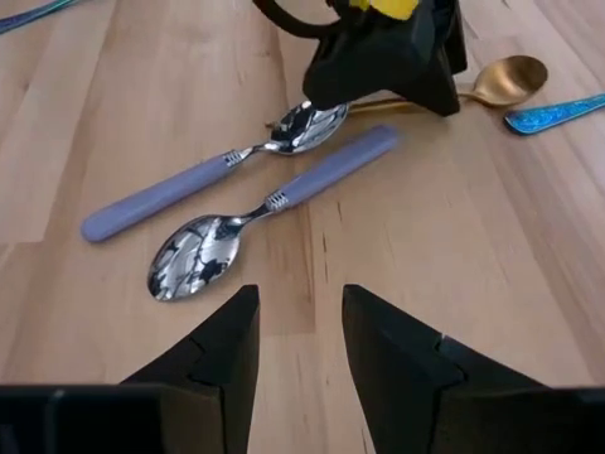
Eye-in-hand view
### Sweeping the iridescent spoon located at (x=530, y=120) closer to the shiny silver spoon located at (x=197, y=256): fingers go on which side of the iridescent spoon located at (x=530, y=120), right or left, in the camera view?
right

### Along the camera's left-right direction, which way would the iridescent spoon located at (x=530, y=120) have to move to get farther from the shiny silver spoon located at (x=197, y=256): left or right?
right

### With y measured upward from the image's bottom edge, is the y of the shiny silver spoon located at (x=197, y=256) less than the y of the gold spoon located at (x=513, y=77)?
yes

